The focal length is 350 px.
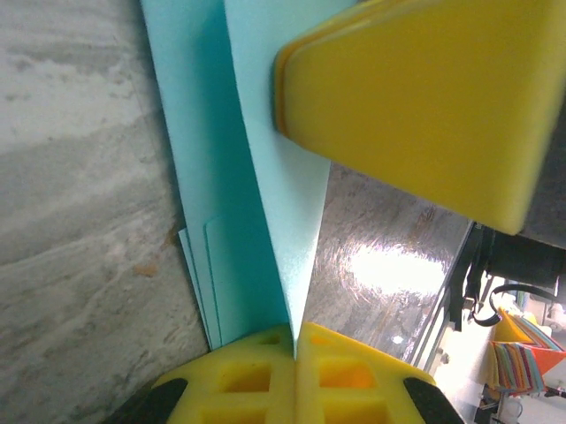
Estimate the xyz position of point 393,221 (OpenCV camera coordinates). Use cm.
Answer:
(4.8, 0.4, 15.8)

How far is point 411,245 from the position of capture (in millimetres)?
187

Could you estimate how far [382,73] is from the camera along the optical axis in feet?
0.155

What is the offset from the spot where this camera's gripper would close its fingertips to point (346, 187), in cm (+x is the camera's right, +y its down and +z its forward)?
(1.9, -4.3, 2.5)

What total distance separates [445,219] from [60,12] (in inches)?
9.45

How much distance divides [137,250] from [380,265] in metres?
0.117

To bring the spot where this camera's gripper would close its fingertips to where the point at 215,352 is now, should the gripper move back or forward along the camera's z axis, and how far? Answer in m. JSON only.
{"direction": "back", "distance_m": 0.019}

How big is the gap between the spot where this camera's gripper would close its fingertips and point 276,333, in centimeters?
1.2

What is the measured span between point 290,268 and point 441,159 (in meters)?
0.040

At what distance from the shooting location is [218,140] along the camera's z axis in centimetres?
6.5

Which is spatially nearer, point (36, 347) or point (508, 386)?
point (36, 347)

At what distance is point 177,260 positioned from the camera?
0.221ft

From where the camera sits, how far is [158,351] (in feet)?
0.219

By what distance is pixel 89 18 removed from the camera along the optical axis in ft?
0.161

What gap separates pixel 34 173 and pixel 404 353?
0.213m

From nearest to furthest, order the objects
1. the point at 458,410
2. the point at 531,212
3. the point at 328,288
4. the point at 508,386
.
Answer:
the point at 531,212 → the point at 328,288 → the point at 458,410 → the point at 508,386

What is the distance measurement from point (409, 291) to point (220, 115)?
0.546ft

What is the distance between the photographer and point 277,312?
0.288 ft

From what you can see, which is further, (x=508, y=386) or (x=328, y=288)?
(x=508, y=386)

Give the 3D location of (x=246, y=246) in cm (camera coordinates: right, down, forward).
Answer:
(-0.9, 0.8, 7.6)

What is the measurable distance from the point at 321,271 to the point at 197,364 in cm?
5.3

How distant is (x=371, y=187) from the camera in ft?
0.441

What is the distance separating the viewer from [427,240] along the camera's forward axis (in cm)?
21.1

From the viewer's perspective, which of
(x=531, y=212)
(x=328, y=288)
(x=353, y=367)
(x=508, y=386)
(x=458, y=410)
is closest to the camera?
(x=531, y=212)

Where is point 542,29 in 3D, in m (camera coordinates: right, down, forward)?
(0.029, -0.021, 0.039)

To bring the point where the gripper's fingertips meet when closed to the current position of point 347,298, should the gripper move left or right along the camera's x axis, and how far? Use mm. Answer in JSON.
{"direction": "right", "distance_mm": 21}

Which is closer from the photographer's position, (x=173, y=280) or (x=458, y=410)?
(x=173, y=280)
